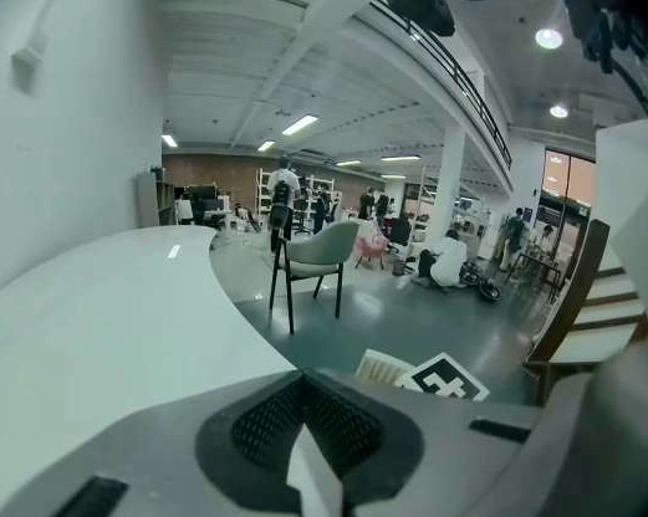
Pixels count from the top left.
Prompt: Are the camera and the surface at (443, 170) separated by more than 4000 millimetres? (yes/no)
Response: No

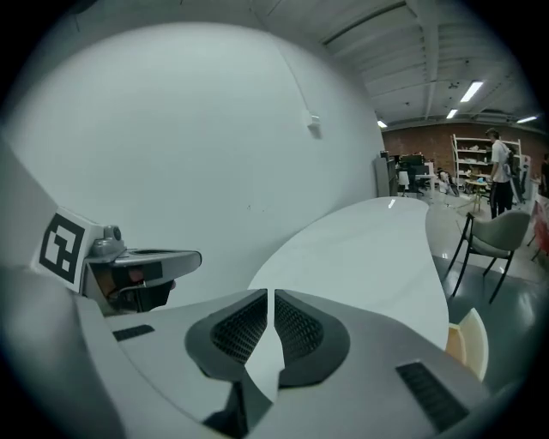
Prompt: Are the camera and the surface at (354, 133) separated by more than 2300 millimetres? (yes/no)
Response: No

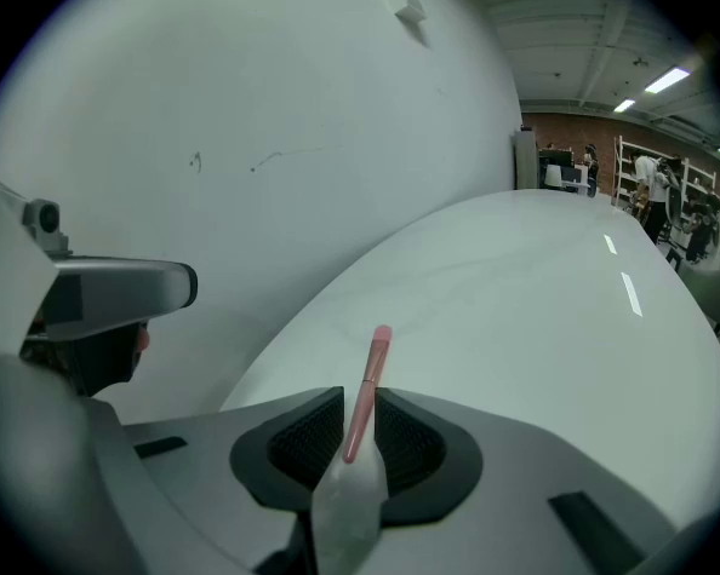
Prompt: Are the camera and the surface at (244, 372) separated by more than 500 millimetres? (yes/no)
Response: No

